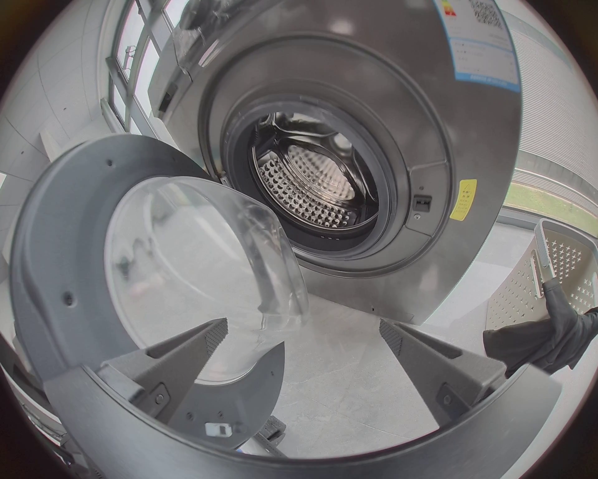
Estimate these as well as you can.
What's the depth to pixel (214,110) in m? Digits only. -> 0.194
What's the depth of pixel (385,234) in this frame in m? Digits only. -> 0.229
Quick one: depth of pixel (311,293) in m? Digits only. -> 0.617
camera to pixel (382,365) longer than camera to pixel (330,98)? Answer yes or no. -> Yes
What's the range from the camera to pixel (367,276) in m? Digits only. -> 0.332
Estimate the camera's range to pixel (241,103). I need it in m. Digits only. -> 0.171
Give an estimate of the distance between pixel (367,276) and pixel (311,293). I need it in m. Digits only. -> 0.330
